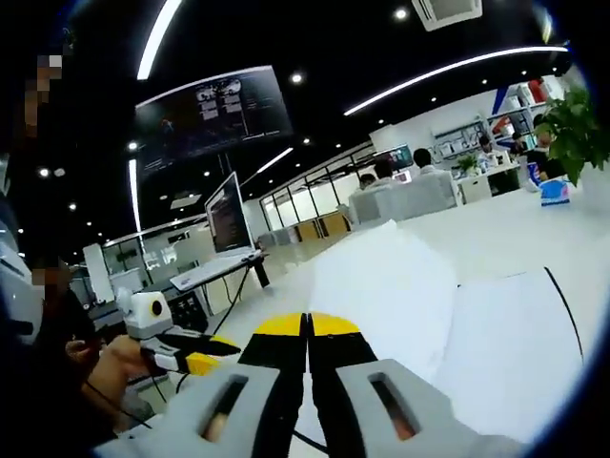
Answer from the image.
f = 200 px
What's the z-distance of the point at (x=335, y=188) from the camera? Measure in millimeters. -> Estimated at 5159 millimeters.
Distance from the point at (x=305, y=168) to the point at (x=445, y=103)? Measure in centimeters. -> Around 418.5 centimeters.
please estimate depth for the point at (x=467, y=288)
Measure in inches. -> 9.8 inches from the camera.
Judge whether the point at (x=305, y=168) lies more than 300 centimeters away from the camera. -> yes
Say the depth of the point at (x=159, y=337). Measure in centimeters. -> 20.5 centimeters or so.
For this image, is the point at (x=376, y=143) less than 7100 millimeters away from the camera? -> yes
